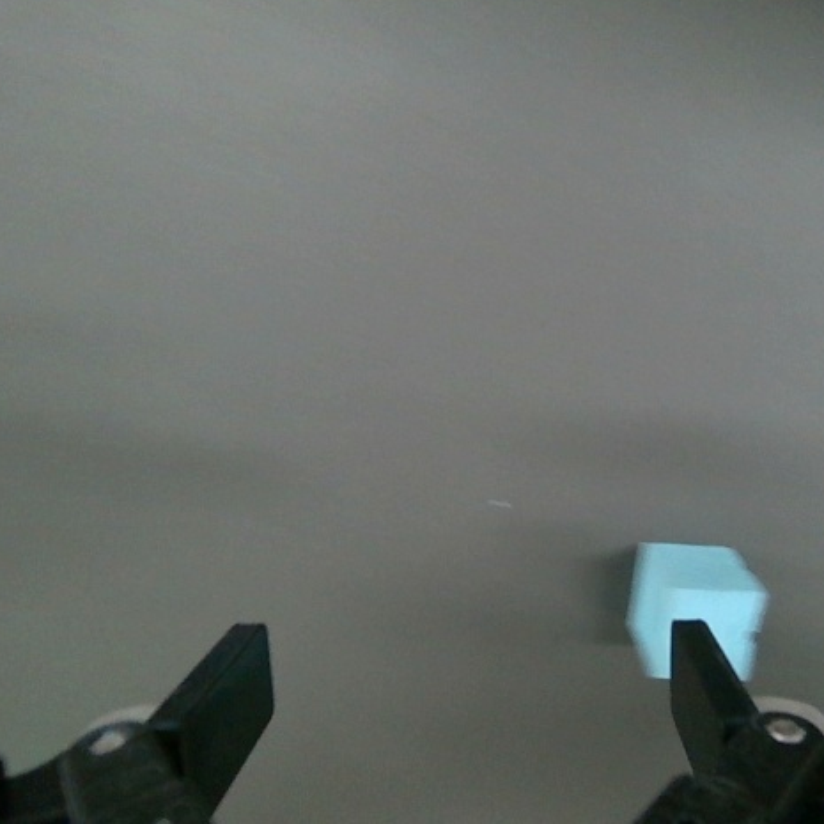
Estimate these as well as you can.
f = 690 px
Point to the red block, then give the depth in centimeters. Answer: The camera can't see the red block from here.
Depth to the blue block, please. Use centimeters. Answer: I'd estimate 39.8cm.
